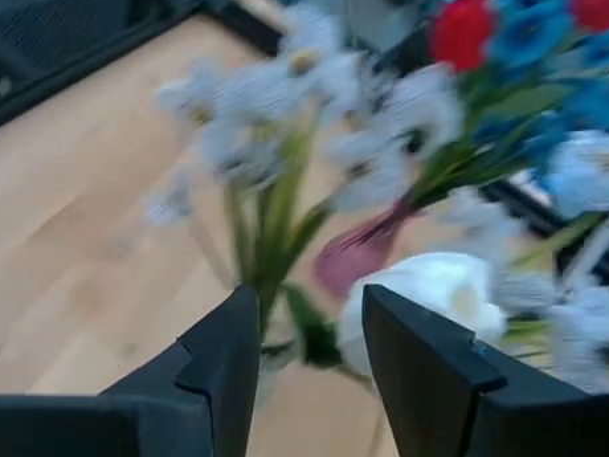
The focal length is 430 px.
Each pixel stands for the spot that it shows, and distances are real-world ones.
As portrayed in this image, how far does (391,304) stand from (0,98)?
510 millimetres

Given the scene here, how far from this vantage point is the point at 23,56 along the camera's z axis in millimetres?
844

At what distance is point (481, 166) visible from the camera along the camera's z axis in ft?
1.102

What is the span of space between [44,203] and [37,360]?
6.31 inches

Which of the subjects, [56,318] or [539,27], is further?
[56,318]

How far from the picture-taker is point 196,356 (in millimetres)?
67

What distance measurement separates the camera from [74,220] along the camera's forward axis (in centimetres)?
41.2

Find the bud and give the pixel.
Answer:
(424, 298)

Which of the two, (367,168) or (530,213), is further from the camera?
(530,213)

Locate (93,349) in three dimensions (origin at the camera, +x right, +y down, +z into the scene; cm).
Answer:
(-18.3, 10.4, 35.4)

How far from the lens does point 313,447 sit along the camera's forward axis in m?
0.396

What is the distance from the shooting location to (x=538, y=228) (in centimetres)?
79.5

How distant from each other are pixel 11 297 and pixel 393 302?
0.374 m

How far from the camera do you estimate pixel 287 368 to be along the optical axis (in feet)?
1.410

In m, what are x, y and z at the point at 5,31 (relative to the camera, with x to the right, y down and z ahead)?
(-0.636, -0.421, 0.862)

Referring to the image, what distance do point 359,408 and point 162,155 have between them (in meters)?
0.365

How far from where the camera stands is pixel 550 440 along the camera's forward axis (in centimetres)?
4.6

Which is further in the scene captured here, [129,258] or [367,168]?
[129,258]
